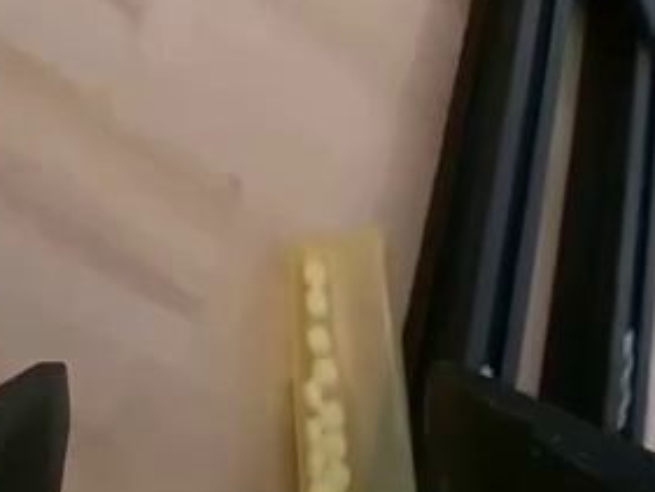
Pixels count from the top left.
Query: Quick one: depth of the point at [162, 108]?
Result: 16.1 cm
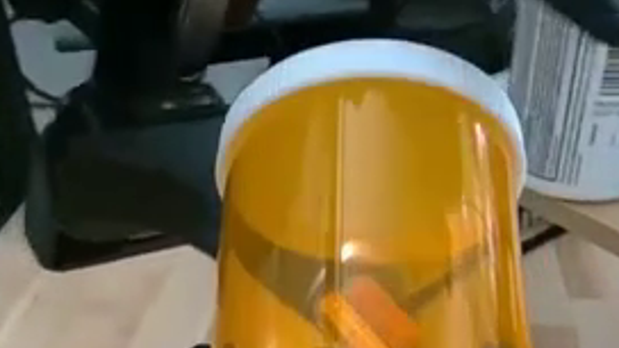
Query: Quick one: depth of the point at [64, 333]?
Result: 46.9 cm
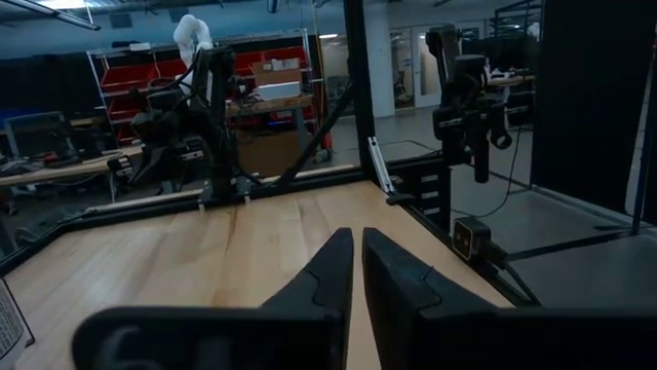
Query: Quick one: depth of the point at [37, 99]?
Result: 371.3 cm
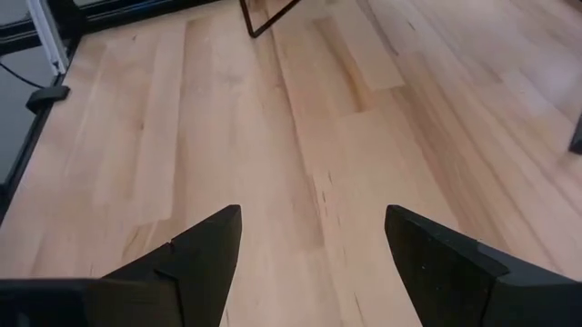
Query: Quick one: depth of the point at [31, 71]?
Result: 50.0 cm
